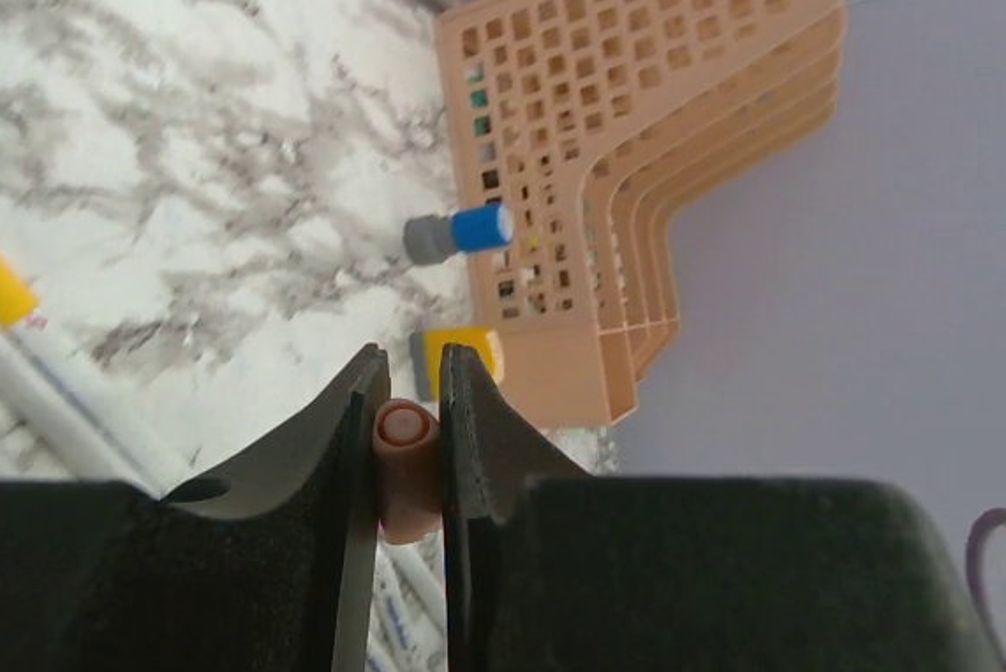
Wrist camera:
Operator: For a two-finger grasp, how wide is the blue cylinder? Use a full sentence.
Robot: Width-wise, the blue cylinder comes in at 0.027 m.
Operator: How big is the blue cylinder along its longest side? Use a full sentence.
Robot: The length of the blue cylinder is about 0.038 m.
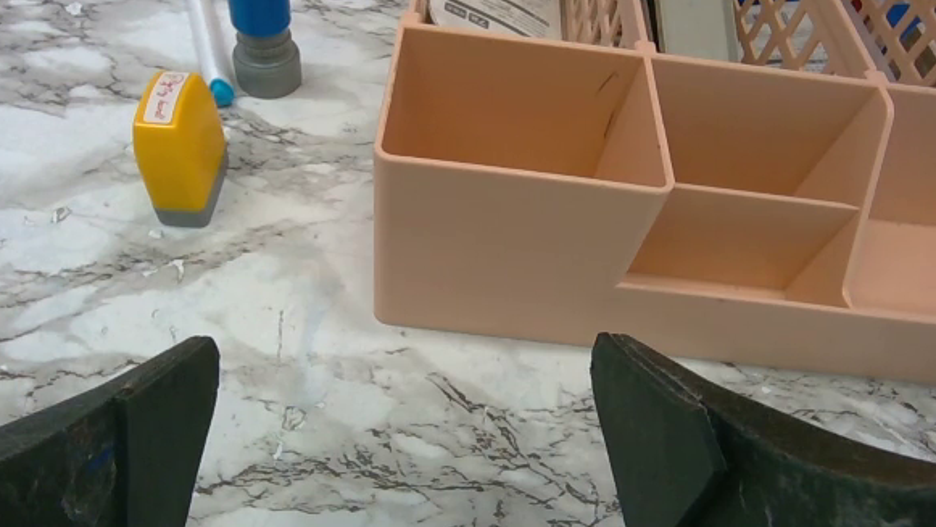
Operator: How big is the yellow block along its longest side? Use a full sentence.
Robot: The length of the yellow block is about 0.060 m.
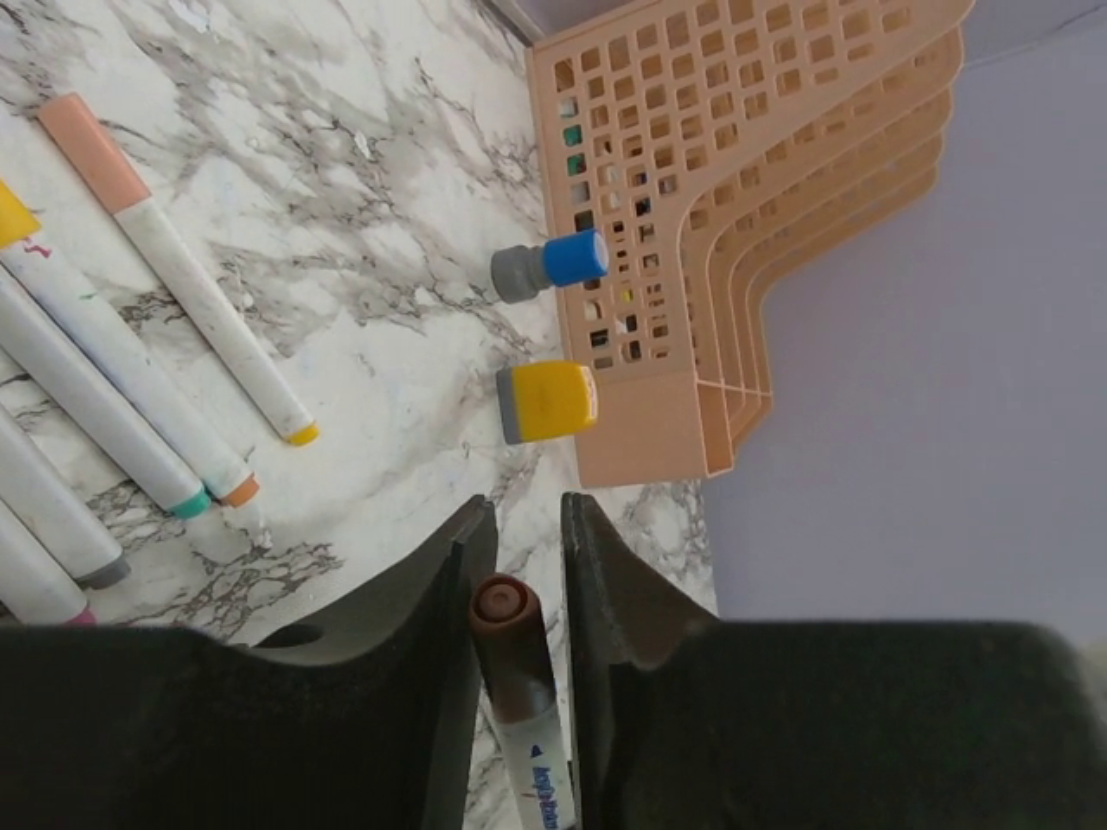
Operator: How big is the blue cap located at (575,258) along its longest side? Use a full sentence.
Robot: The length of the blue cap located at (575,258) is about 0.037 m.
